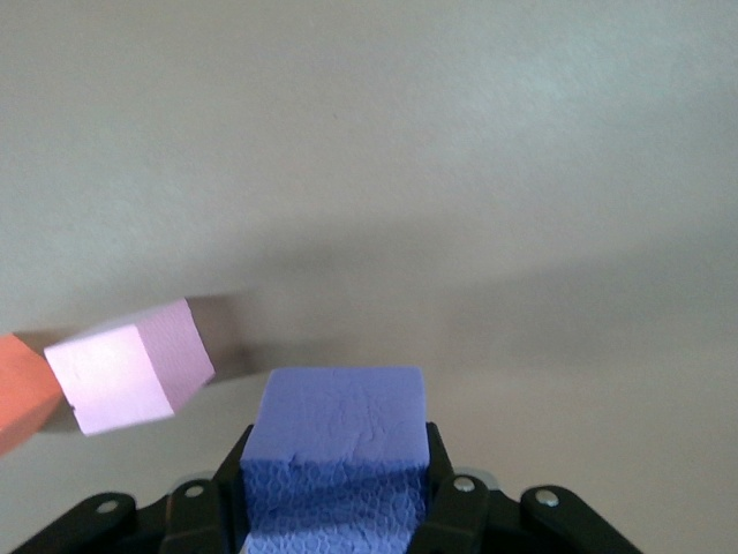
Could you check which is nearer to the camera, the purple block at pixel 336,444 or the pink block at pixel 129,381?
The purple block

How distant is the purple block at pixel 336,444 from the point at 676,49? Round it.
28 cm

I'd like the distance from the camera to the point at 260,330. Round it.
31 cm

